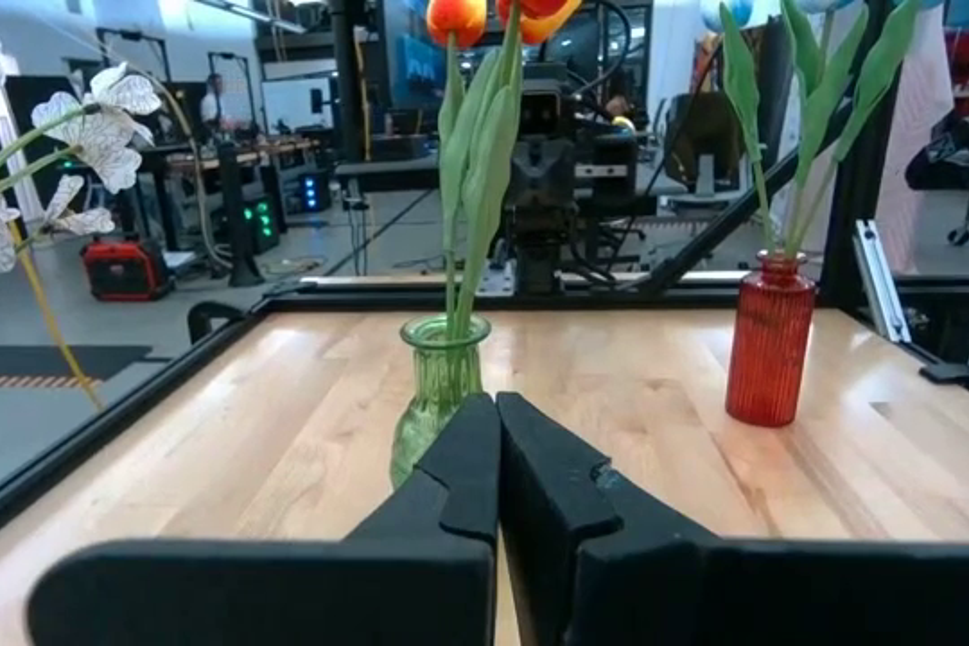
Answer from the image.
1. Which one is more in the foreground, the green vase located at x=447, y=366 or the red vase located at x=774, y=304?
the green vase
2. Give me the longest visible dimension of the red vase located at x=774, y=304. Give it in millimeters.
132 mm end to end.
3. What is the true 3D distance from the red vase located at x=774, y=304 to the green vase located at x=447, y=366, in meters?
roughly 0.282 m
